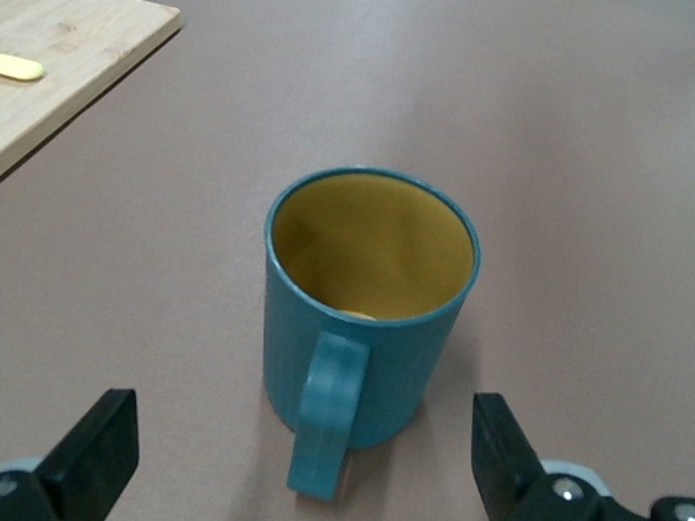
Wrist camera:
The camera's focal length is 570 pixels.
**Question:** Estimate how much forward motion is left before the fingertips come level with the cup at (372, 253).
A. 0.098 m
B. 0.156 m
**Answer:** A

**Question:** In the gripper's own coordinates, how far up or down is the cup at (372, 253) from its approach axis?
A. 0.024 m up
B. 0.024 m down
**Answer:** A

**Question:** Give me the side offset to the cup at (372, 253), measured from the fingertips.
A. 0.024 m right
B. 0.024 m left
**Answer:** A

